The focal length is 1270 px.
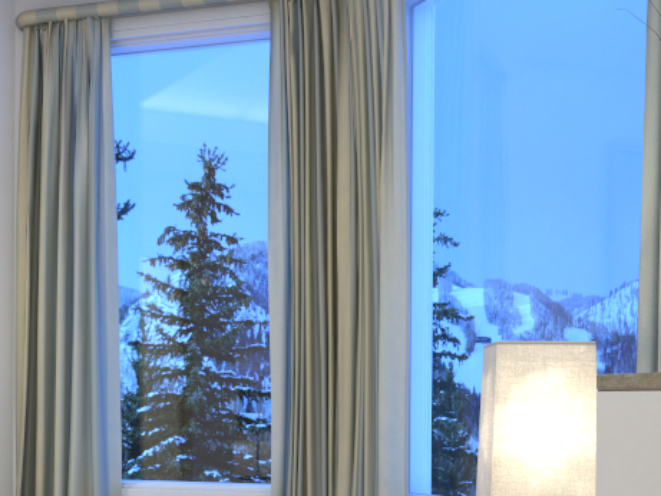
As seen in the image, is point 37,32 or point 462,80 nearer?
point 462,80

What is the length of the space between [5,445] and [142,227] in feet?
2.91

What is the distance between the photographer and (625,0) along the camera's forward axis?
3.03m

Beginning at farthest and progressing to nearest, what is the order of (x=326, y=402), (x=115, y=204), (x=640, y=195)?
(x=115, y=204) → (x=326, y=402) → (x=640, y=195)

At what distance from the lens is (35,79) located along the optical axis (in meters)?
4.33

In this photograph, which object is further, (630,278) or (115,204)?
(115,204)

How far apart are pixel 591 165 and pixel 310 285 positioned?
1.16 metres

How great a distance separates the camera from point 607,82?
3066mm

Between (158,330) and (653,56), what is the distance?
6.88ft

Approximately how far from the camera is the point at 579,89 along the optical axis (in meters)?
3.16

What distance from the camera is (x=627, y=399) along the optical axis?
2.04 m

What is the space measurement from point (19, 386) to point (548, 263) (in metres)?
1.95

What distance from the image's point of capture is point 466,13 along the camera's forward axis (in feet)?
12.0

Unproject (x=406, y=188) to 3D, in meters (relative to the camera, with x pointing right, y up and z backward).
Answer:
(0.21, 0.16, -3.70)

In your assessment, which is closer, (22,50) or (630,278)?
(630,278)

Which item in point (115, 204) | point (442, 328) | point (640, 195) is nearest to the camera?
point (640, 195)

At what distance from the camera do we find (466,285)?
3545 mm

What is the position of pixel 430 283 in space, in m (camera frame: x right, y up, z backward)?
(0.29, -0.10, -3.72)

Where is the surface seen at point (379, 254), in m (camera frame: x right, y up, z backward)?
(0.14, -0.02, -3.70)

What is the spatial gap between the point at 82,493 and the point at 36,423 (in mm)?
286

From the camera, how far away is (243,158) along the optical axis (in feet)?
13.9

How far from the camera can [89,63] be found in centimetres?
428

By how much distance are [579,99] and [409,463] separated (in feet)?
3.97
